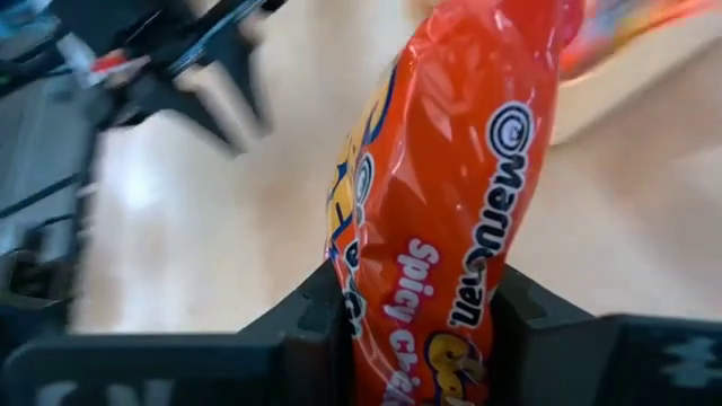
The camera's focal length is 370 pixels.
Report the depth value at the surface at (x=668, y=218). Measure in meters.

About 0.206 meters

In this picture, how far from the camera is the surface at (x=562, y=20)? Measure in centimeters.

About 5.8 centimeters

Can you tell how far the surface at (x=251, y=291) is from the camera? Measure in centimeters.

About 27.7 centimeters

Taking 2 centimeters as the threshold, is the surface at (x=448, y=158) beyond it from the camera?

Yep

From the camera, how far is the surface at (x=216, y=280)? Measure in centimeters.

About 29.3 centimeters

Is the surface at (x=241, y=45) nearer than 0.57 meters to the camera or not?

Yep

